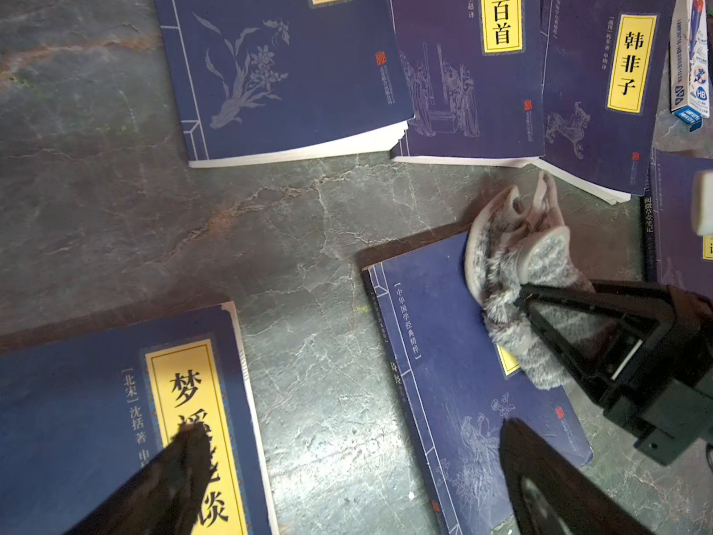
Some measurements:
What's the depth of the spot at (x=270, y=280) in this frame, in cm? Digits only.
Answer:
17.9
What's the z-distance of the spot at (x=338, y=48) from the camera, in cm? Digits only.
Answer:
17.8
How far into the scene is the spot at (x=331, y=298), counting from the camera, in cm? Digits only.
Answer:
19.2
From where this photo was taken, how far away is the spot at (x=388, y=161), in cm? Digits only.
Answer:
21.6
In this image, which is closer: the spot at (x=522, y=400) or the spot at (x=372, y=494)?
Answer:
spot at (x=372, y=494)
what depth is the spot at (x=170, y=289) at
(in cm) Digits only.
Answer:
16.1
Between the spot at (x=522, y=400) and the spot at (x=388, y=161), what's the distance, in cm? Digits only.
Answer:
19.6
